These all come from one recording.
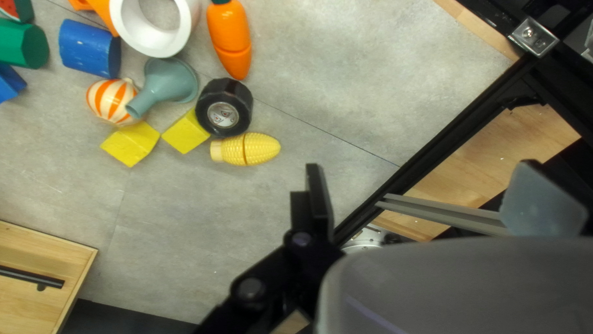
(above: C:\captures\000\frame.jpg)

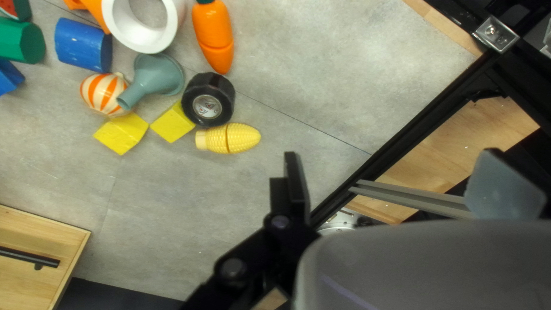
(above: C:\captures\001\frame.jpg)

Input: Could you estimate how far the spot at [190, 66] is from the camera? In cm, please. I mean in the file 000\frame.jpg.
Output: 33.3 centimetres.
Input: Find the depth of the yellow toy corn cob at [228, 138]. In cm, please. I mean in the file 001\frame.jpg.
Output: 36.7 centimetres.
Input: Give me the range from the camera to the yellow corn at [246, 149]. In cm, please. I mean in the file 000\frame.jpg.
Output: 36.7 centimetres.
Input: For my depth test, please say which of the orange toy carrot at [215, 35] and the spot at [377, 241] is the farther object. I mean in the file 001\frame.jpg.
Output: The orange toy carrot at [215, 35].
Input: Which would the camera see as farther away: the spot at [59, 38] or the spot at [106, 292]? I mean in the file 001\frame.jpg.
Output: The spot at [106, 292].
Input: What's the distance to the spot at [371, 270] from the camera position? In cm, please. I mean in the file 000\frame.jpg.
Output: 7.6 centimetres.
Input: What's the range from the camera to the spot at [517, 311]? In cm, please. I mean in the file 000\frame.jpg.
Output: 6.5 centimetres.
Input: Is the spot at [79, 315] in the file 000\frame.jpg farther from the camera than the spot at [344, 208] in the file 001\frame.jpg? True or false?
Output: True.
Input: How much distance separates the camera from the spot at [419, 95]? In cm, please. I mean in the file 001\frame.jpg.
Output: 35.5 centimetres.
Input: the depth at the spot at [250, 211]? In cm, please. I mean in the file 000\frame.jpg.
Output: 49.6 centimetres.
